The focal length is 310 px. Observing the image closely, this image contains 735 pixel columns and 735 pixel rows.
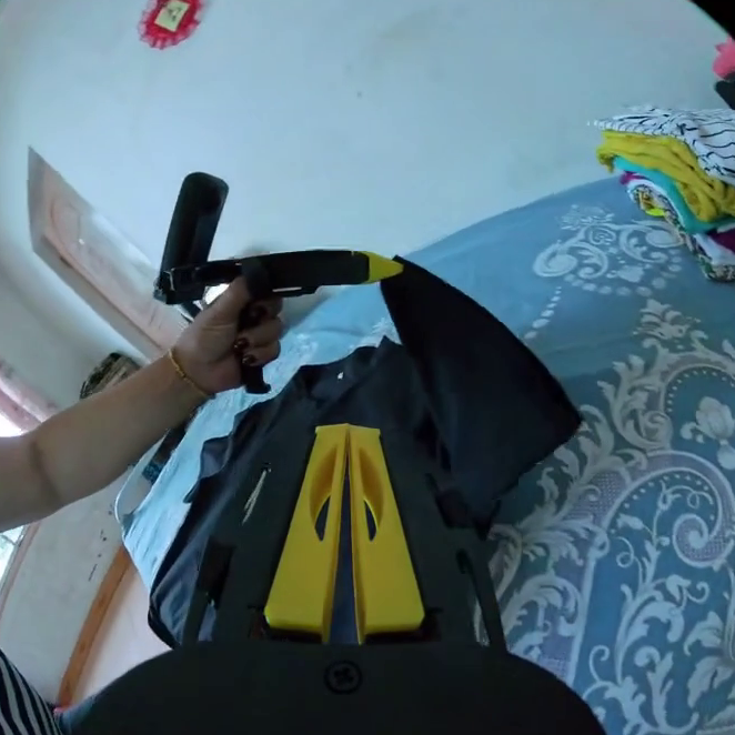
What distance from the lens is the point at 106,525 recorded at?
220.3 cm

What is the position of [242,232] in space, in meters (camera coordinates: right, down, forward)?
(-0.432, -0.501, 1.032)

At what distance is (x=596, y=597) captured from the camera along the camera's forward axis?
13.1 cm

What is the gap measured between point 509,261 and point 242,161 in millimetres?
830

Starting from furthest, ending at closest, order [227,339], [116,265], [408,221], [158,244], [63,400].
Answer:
[63,400]
[116,265]
[158,244]
[408,221]
[227,339]

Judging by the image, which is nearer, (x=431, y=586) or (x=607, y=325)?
(x=431, y=586)

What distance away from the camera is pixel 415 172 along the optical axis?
738 mm

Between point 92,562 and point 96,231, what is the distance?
3.066 metres

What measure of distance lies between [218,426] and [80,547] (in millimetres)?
3114

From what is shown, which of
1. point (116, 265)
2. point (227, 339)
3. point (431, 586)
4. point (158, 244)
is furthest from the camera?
point (116, 265)

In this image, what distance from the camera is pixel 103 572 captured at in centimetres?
195.4

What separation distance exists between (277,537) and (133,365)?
2672 mm

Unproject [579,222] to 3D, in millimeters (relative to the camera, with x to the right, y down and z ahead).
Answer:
(387, -285, 483)

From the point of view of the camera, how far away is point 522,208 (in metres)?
0.652

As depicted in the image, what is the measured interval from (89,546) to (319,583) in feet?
12.454

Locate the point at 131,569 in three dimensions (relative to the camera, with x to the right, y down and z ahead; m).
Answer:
(-2.369, 1.885, 2.072)

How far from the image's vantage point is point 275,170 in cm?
84.0

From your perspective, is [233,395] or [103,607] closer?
[233,395]

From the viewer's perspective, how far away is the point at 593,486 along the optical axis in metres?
0.190

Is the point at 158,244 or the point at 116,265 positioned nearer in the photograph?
the point at 158,244

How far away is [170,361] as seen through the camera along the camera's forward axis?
270mm

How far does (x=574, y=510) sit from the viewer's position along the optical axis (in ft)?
0.615

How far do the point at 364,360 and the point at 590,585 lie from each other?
444 mm
